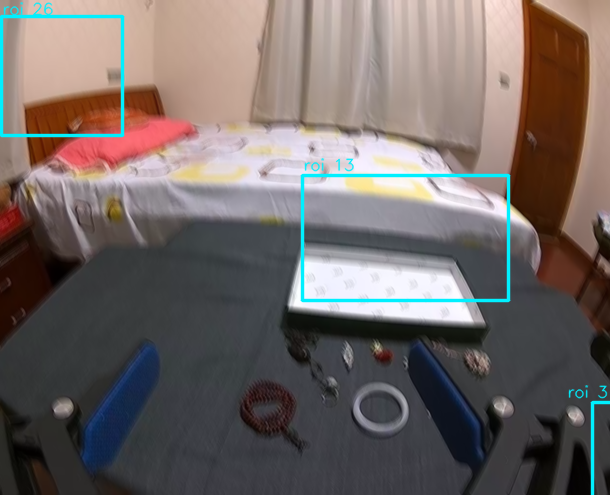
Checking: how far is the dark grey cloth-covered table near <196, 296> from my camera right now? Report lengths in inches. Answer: 19.2
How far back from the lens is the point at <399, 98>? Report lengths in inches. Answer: 71.7
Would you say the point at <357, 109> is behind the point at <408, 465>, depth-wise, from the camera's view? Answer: yes
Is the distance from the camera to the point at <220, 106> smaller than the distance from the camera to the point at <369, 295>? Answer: no
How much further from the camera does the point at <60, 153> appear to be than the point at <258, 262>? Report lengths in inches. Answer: 18.0
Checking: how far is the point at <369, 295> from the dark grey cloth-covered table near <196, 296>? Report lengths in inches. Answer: 11.8
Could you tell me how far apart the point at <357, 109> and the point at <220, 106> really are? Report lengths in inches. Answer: 40.3
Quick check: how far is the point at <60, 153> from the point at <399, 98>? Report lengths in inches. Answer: 80.7
